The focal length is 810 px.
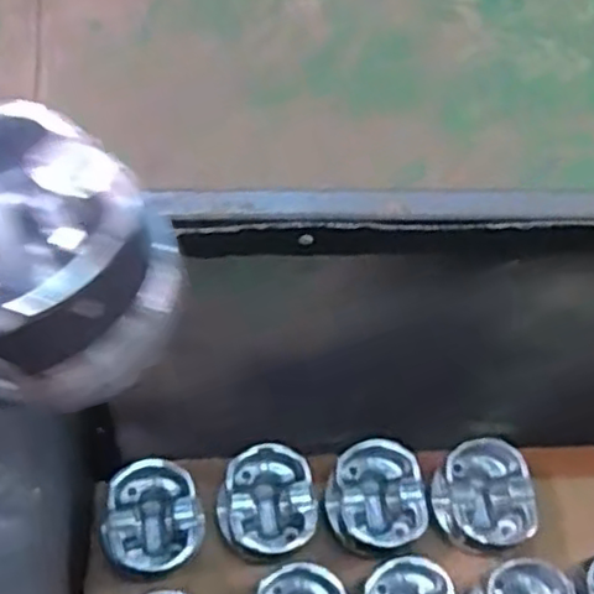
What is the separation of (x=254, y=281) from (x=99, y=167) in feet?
0.88

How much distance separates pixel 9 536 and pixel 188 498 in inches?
9.68

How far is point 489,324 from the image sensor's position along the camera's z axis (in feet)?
1.91

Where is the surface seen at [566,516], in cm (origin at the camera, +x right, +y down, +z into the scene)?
(23.3, 19.1, 73.2)

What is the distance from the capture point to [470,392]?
27.48 inches

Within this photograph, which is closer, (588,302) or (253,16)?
(588,302)

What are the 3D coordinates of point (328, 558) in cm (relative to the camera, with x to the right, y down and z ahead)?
(2.5, 21.5, 68.0)

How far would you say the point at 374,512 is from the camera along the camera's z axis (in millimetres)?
709

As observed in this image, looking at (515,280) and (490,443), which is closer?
(515,280)

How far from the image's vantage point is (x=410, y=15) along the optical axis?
4.344ft

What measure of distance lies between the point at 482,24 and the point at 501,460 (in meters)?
1.00

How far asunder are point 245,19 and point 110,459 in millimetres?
923

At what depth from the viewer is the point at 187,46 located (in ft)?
4.39

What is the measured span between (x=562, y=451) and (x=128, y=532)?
0.40 m

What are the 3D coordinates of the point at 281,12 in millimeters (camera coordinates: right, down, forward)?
(-28, -492, 1396)

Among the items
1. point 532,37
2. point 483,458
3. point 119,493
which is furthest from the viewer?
point 532,37

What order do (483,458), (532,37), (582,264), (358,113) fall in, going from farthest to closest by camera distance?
(532,37)
(358,113)
(483,458)
(582,264)

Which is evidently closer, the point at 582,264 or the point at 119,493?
the point at 582,264

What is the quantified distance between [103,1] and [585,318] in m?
1.05

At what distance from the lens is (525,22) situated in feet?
4.88

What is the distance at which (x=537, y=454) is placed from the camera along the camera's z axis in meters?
0.76

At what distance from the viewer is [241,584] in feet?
2.23

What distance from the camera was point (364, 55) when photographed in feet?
4.37
